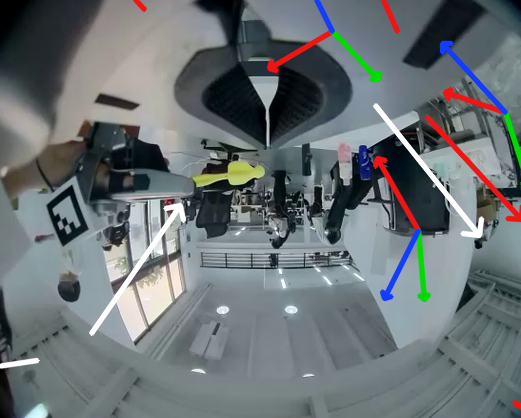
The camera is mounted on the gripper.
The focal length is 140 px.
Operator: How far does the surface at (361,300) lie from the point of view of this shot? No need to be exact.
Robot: About 5.0 m
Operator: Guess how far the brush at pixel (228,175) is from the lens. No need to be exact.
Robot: About 0.2 m
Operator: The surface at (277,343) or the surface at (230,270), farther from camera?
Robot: The surface at (230,270)
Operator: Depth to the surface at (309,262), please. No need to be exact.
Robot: About 6.4 m
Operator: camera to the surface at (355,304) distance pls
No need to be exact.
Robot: About 5.0 m
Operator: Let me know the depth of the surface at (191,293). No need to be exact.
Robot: About 5.3 m
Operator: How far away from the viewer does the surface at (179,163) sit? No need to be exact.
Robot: About 2.4 m
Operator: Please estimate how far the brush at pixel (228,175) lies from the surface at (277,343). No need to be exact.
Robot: About 6.1 m
